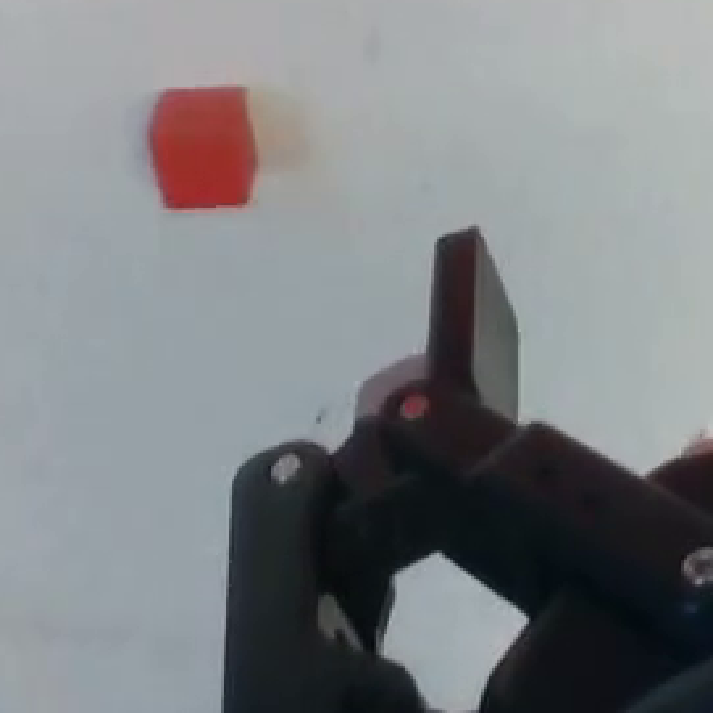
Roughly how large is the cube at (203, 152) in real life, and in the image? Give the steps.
Real size ≈ 3.9 cm
Edge pixels: (197, 88), (208, 206)
Size in pixels = sqrt((208 - 197)^2 + (206 - 88)^2) = 119 px
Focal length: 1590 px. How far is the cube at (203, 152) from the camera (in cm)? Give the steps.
Depth = focal length * real size / size in pixels = 1590 * 3.9 / 119 = 52.1 cm
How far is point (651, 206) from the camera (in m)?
0.577
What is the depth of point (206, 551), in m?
0.705
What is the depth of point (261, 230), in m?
0.583
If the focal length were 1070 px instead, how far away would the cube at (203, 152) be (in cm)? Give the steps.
Depth = focal length * real size / size in pixels = 1070 * 3.9 / 119 = 35.1 cm
